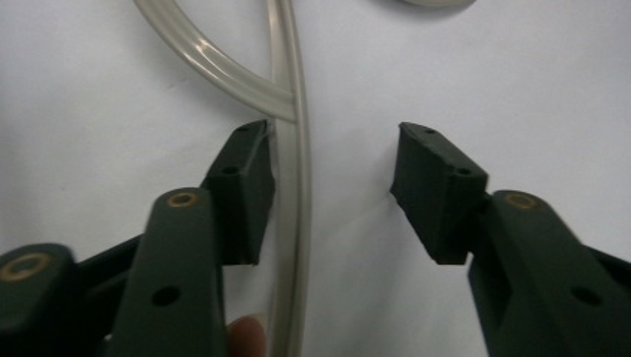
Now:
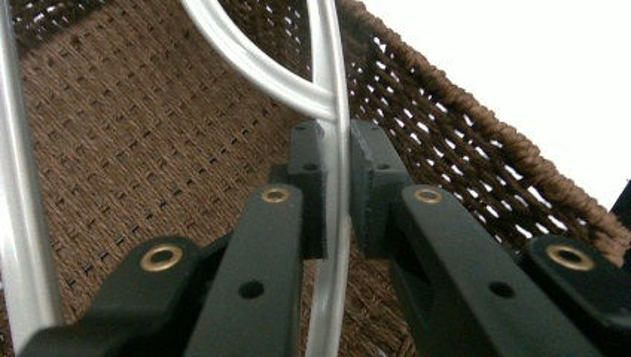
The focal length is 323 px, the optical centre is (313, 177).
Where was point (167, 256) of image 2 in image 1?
on the gripper
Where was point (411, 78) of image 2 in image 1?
moved
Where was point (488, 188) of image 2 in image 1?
out of view
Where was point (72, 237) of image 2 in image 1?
out of view
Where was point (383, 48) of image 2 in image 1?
out of view
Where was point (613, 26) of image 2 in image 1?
out of view
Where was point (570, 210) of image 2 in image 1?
out of view
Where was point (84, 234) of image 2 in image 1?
out of view
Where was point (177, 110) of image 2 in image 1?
out of view
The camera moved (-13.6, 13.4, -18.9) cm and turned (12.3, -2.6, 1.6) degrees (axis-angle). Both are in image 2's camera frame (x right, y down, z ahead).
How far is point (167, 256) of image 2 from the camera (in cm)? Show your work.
Match in image 1: it moves with the camera, so can't triangulate
Depth: about 6.4 cm
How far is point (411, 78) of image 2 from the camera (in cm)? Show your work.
Match in image 1: it moved, so can't triangulate
Depth: about 15.2 cm
